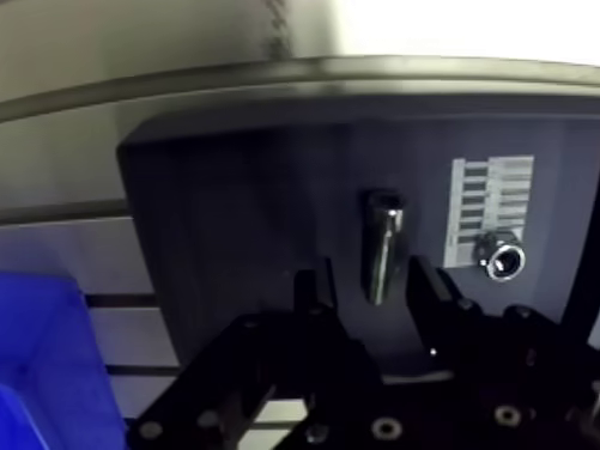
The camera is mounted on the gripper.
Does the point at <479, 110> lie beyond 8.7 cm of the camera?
Yes

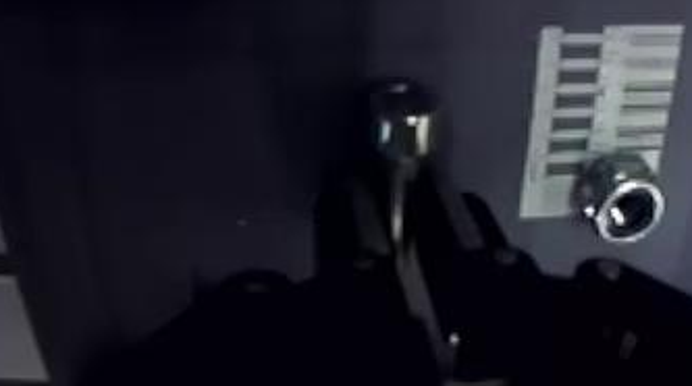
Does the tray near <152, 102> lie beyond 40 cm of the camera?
No

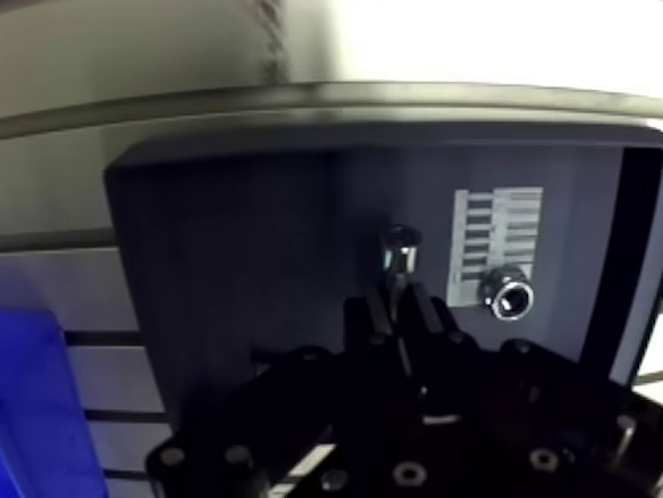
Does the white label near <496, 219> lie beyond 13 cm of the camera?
Yes

